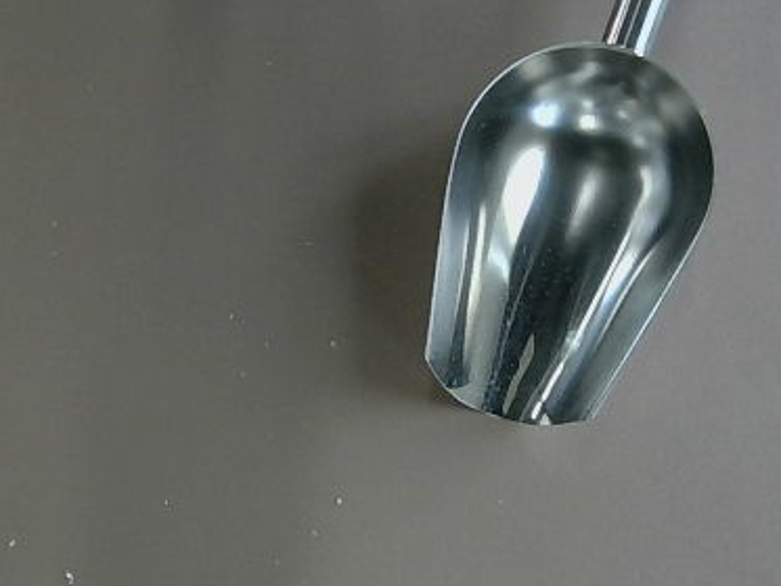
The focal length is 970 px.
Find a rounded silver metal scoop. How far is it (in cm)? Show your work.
Pixel: (578, 199)
Opposite edges: (484, 91), (707, 133)
Apparent span = sqrt((707 - 484)**2 + (133 - 91)**2) = 227 px
Real span ~ 8.2 cm
Depth = focal length * real span / apparent span = 970 * 8.2 / 227 = 35.0 cm
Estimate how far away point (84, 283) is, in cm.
39.6
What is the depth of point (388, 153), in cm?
39.8
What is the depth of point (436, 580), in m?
0.387
